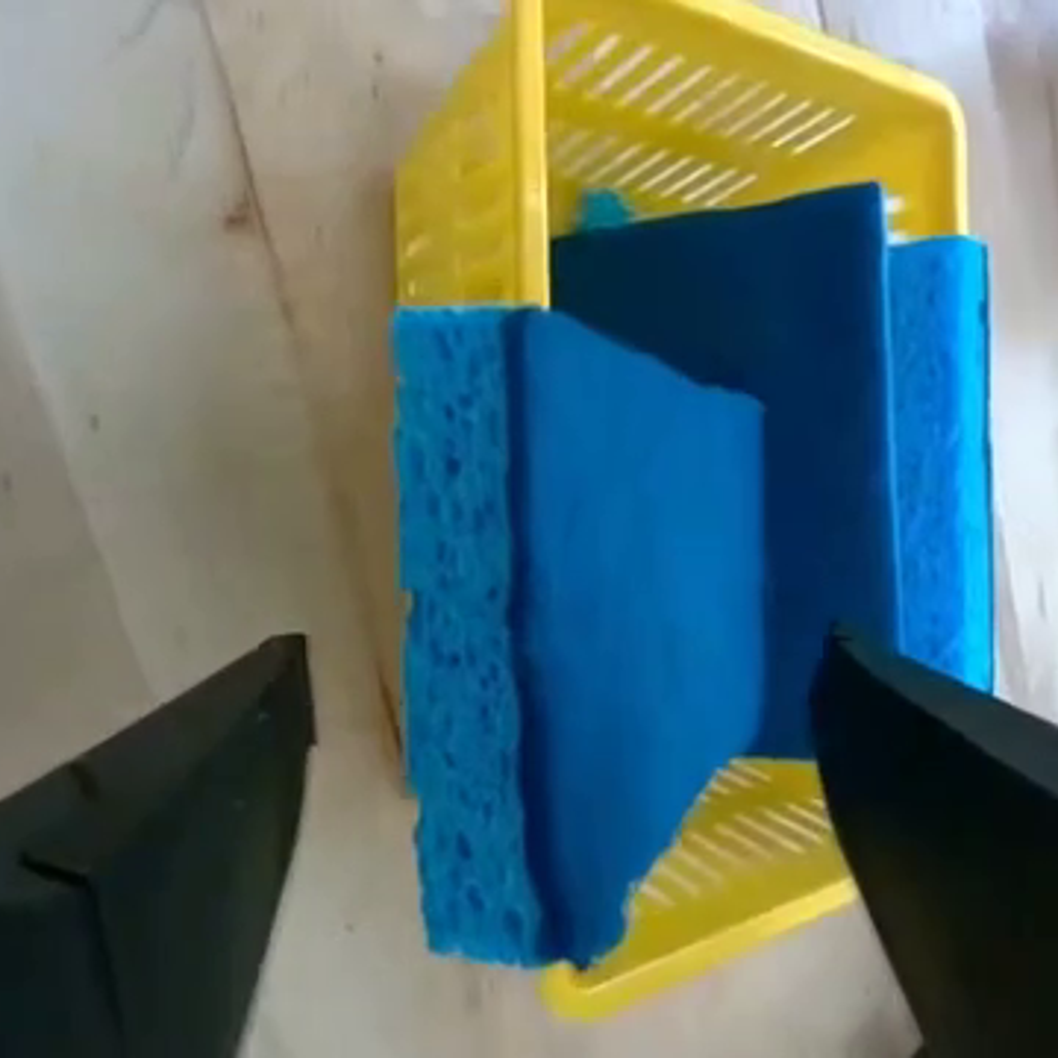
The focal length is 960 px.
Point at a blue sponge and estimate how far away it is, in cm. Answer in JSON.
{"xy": [574, 456], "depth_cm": 11.8}
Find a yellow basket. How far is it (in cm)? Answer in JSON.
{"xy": [692, 104], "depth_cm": 18.2}
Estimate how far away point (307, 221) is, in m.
0.176
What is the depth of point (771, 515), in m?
0.169
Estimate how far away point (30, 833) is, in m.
0.063
